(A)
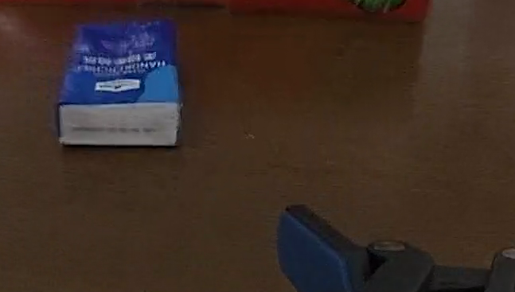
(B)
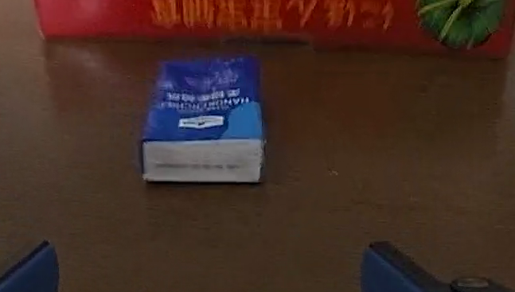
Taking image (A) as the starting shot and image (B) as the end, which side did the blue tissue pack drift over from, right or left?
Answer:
left
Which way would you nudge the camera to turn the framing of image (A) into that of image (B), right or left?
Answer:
left
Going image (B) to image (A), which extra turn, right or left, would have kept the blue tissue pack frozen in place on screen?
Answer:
left
